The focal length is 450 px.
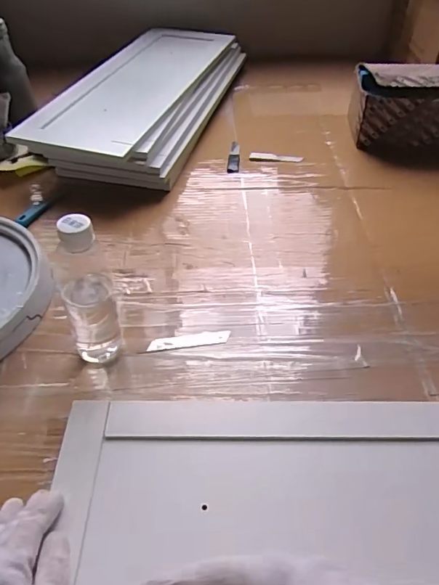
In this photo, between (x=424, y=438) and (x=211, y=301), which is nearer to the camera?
(x=424, y=438)

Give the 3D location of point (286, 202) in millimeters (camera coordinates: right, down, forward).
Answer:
(117, -158, 782)

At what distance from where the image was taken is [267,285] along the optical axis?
63.5cm

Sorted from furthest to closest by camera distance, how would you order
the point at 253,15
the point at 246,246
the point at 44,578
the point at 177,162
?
the point at 253,15
the point at 177,162
the point at 246,246
the point at 44,578

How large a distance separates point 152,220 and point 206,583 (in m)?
0.570

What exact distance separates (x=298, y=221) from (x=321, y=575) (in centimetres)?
56.3

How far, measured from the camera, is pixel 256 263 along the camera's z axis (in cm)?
66.6

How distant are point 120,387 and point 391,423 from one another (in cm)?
31.4

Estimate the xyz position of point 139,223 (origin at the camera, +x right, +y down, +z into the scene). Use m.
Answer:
(-0.132, -0.114, 0.735)

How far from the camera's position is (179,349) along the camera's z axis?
1.825ft

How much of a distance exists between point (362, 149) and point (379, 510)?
68.7cm

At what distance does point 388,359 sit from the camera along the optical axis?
1.793 ft

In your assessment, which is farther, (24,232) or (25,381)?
(24,232)

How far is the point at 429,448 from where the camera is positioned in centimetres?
52.2

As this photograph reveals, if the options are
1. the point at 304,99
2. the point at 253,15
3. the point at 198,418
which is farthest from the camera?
the point at 253,15

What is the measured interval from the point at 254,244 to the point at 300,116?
0.469 meters

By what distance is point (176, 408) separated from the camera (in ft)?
1.623

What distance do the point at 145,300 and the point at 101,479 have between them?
24.3 cm

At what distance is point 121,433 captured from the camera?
47.2cm

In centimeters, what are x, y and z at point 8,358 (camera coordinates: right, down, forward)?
(-25.6, 8.1, 54.3)

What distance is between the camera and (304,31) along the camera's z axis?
1748 mm

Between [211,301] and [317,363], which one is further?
[211,301]

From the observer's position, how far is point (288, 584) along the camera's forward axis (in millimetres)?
253
